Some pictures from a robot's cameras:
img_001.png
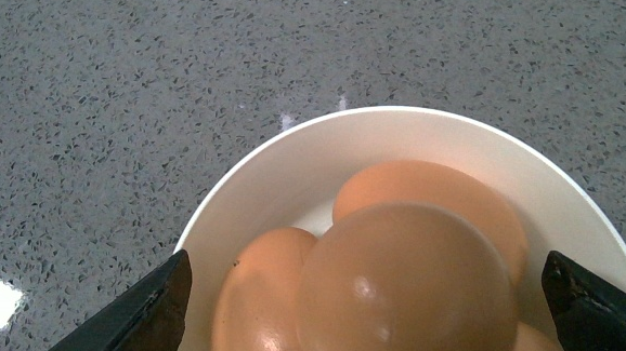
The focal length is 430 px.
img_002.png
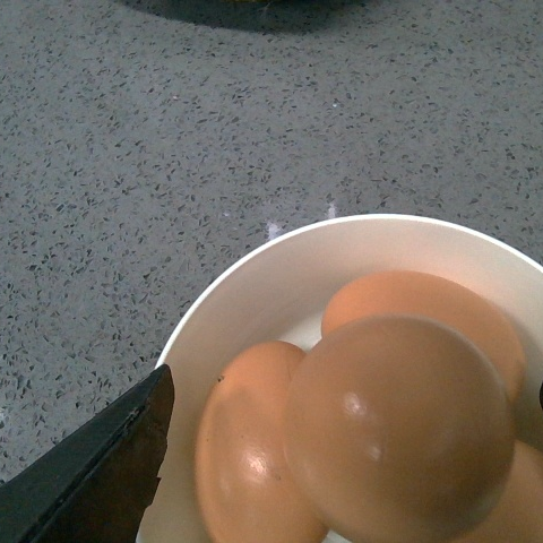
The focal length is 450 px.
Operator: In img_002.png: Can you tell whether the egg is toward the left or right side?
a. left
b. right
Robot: b
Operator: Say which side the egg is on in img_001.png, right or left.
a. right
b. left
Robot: a
